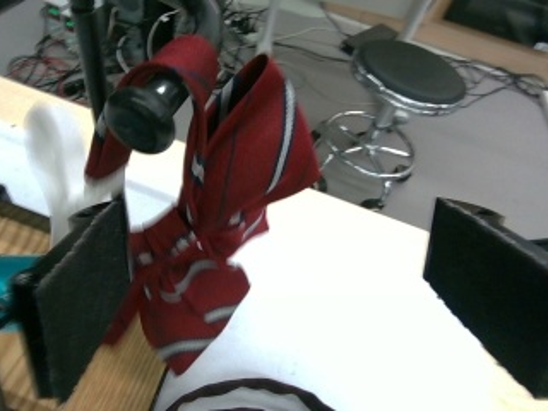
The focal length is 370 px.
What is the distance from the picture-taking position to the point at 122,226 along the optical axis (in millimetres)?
90

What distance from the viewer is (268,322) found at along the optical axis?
242 millimetres

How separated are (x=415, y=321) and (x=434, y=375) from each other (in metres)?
0.04

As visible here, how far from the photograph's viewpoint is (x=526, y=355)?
2.95 inches

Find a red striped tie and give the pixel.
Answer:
(204, 197)

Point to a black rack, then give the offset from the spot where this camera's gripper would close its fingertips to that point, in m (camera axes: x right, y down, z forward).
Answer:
[132,107], offset (-0.023, -0.024, -0.049)

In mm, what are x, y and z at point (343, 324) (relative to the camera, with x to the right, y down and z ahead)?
(46, 80, 255)

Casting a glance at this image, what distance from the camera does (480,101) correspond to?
195.2 cm

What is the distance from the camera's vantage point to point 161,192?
0.937 ft

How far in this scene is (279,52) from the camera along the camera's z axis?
1.79 metres

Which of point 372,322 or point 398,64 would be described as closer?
point 372,322

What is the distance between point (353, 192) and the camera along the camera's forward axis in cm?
129.9

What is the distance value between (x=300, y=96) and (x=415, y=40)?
106.3 cm

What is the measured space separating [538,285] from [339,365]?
0.19m

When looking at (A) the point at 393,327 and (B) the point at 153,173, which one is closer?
(A) the point at 393,327

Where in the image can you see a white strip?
[59, 166]

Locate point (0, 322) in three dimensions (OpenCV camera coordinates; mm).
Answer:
(-47, 20, 60)

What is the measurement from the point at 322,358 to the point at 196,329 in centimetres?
12.0

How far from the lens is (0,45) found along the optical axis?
4.400 ft

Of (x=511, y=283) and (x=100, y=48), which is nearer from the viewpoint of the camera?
(x=511, y=283)
